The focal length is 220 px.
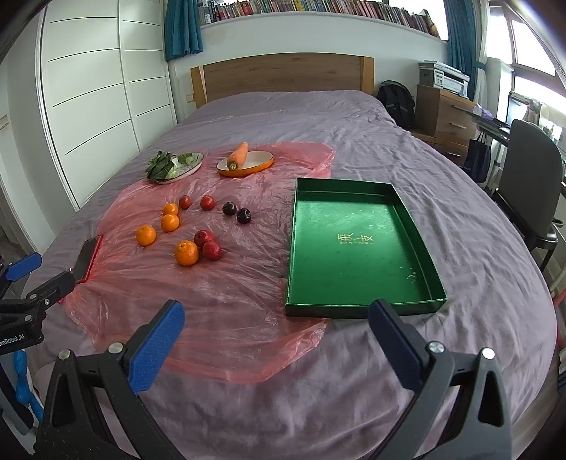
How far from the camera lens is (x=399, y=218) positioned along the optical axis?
0.39 metres

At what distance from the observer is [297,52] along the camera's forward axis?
127.9 centimetres

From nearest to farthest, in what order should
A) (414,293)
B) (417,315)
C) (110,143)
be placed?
(417,315)
(414,293)
(110,143)

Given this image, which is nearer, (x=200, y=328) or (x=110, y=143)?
(x=200, y=328)

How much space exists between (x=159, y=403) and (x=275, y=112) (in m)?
1.39

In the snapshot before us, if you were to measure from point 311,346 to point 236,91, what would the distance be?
193.8 centimetres

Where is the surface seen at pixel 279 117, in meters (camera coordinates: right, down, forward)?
(0.018, -0.659, 1.075)

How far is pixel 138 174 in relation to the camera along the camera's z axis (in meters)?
0.69

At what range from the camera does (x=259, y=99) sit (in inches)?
51.64

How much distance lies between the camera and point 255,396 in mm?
188

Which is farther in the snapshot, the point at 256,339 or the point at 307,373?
the point at 256,339

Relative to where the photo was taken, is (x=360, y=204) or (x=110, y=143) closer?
(x=360, y=204)

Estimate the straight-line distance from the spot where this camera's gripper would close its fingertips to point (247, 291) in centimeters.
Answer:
17.3

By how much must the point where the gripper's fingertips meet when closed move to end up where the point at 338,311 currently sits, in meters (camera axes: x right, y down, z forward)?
(0.073, 0.051, 0.113)

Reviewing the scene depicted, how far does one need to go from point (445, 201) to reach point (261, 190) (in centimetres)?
45.3

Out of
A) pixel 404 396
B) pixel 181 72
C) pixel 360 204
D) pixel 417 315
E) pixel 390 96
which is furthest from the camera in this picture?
pixel 181 72

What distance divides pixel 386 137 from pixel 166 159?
2.922 ft

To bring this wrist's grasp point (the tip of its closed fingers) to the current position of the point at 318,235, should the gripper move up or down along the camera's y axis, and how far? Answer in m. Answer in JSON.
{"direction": "up", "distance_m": 0.039}

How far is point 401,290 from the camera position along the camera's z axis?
0.894 ft

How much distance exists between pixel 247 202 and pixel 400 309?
350mm

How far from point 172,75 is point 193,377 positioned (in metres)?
2.30

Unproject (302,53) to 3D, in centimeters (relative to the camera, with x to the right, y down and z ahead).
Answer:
(21.4, -147.3, 128.3)

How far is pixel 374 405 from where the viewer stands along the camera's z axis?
0.532 feet

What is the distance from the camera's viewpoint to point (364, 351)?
8.32 inches

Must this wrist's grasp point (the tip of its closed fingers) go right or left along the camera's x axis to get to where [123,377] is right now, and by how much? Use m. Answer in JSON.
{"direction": "left", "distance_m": 0.048}

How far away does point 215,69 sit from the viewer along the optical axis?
1.41m

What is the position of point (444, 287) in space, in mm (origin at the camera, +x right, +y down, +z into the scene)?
(259, 77, 255)
